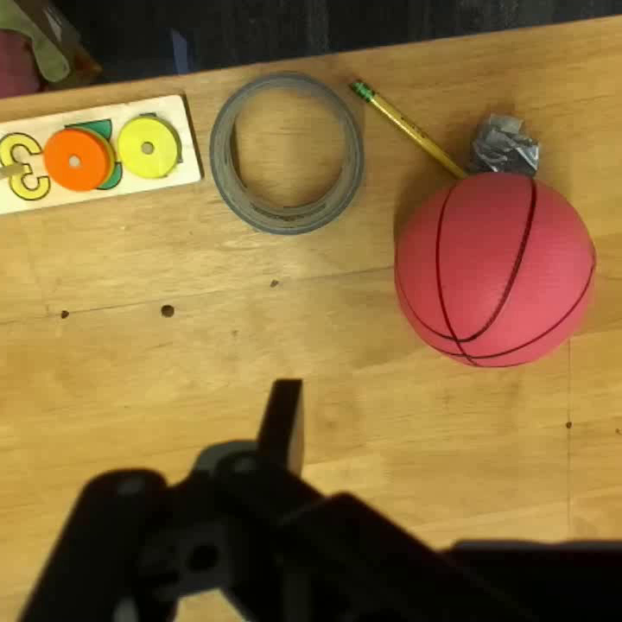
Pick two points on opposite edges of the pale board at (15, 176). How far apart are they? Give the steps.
Physical size ≈ 5.4 cm
Endpoints: (7, 121), (21, 211)
Size in pixels = √((21 - 7)² + (211 - 121)²) = 91 px
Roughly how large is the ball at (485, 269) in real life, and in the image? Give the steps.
Physical size ≈ 11.3 cm
Endpoints: (395, 269), (594, 269)
Size in pixels = 594 - 395 = 199 px
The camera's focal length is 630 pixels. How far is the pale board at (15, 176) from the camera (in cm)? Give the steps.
Depth = focal length · physical size / size in pixels = 630 · 5.4 / 91 = 37.4 cm
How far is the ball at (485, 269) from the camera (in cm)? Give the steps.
Depth = focal length · physical size / size in pixels = 630 · 11.3 / 199 = 35.8 cm
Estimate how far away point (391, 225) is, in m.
0.438
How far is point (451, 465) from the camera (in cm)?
51.4
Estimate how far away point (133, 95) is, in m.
0.388
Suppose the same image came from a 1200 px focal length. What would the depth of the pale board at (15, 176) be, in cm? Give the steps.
Depth = focal length · physical size / size in pixels = 1200 · 5.4 / 91 = 71.2 cm
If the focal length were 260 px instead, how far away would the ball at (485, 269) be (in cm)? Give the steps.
Depth = focal length · physical size / size in pixels = 260 · 11.3 / 199 = 14.8 cm
